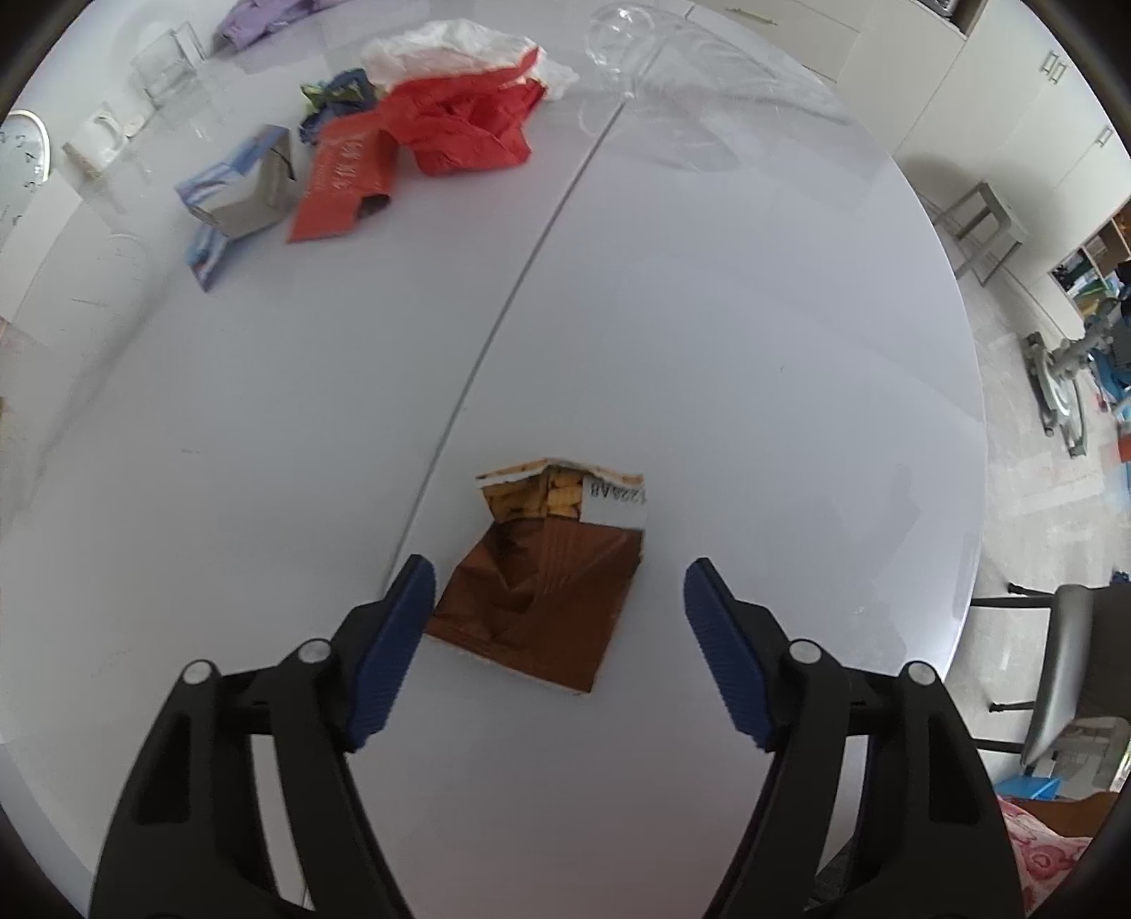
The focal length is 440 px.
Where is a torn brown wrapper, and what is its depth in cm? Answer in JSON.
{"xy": [536, 598], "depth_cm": 11.1}
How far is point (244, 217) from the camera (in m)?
0.148
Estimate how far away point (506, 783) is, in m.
0.113
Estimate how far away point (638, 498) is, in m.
0.114
